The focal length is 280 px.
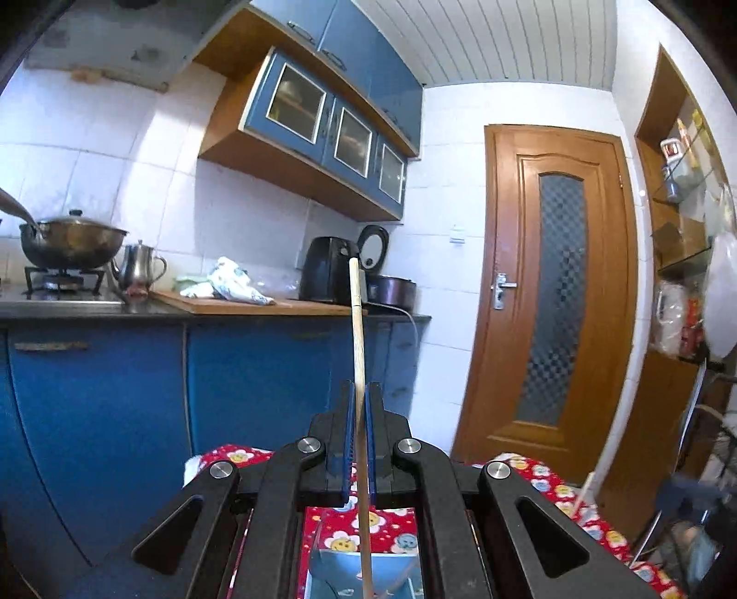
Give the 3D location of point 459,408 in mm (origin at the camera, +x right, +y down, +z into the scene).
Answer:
(524, 499, 1408)

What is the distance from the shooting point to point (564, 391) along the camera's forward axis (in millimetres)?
1103

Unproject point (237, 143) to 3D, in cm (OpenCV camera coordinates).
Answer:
(-41.3, -56.9, 75.0)

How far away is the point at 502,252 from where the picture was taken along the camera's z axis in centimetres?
127.3

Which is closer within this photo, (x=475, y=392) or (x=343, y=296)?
(x=343, y=296)

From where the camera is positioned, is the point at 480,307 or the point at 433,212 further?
the point at 433,212

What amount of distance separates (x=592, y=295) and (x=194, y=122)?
6.192 ft

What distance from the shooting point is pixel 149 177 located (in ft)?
2.260

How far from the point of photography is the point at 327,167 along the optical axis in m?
0.994

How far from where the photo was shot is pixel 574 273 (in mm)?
1086

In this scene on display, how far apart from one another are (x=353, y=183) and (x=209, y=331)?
3.030ft

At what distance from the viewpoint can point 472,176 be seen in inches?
53.66

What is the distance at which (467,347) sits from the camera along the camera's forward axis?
4.588 feet

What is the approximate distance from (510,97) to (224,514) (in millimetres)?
2039

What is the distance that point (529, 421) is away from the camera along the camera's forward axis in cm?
119.1

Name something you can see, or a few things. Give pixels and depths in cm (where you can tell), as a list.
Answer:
- wooden door (553, 295): 114.7 cm
- wooden chopstick (357, 332)
- light blue utensil basket (336, 565)

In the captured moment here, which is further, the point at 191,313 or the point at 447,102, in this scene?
the point at 447,102

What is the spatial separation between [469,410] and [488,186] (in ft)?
3.889
